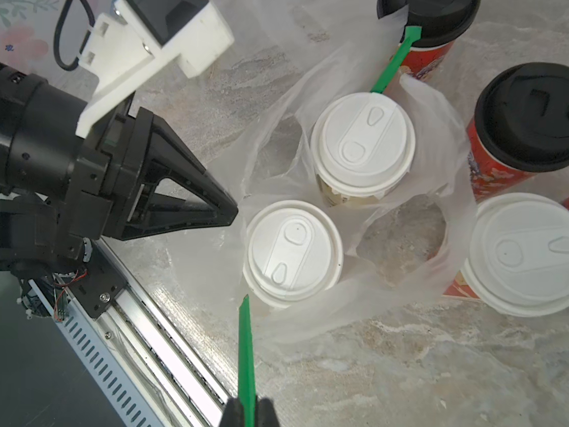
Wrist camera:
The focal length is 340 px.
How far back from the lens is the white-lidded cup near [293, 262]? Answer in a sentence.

From the viewpoint of this photo, the white-lidded cup near [293, 262] is 28.8 cm away.

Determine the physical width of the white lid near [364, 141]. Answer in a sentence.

From the image, the width of the white lid near [364, 141] is estimated at 8.5 cm.

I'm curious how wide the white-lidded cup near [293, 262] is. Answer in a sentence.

The estimated width of the white-lidded cup near [293, 262] is 8.9 cm.

